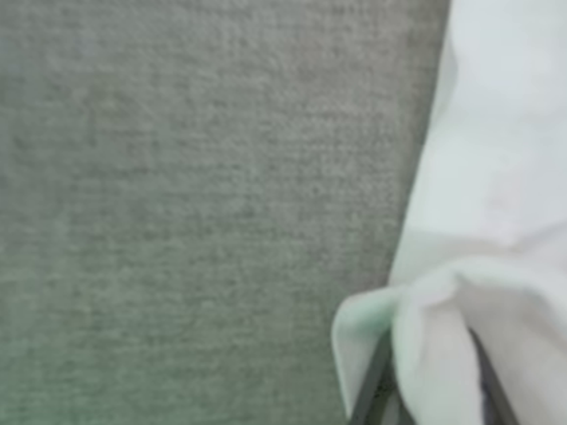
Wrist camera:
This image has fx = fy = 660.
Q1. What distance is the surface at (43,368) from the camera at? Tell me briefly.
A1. Its depth is about 97 millimetres.

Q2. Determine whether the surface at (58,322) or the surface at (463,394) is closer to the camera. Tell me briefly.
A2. That's the surface at (463,394).

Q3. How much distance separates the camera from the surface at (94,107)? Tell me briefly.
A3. Looks like 98 millimetres.

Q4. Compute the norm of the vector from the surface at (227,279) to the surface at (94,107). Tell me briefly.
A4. Around 29 millimetres, point to point.

